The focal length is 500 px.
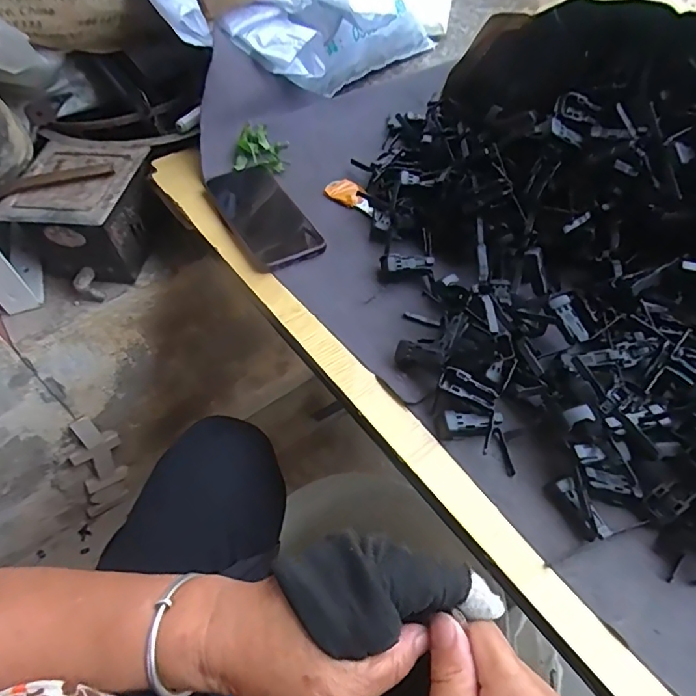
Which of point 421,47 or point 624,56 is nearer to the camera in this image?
point 624,56

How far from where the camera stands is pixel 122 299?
617 mm

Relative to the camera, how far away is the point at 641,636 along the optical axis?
31.5 cm

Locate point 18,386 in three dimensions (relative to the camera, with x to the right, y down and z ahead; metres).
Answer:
(-0.395, 0.046, 0.603)

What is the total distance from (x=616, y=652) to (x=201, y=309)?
59.3cm

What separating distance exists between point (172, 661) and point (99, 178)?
50.5 centimetres

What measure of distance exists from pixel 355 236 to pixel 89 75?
0.394 meters

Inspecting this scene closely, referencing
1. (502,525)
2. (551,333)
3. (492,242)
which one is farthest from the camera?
(492,242)

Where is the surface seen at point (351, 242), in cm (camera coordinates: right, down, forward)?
(0.4, -11.5, 54.5)

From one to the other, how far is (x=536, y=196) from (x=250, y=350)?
0.522m

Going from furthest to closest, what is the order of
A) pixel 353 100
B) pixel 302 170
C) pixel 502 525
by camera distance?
pixel 353 100 → pixel 302 170 → pixel 502 525

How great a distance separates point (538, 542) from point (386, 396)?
0.155 metres

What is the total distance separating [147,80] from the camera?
67.9 cm

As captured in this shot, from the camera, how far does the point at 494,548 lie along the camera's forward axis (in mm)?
348

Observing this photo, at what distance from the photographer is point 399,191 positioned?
1.745ft

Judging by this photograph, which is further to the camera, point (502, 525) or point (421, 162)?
point (421, 162)

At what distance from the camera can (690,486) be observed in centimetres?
34.9

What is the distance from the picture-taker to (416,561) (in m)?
0.254

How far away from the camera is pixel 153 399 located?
0.768 m

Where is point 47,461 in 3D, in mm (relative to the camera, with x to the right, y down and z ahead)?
(-428, 162, 717)

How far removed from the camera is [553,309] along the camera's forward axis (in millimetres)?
435

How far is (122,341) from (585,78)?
609 millimetres

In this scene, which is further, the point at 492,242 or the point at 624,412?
the point at 492,242
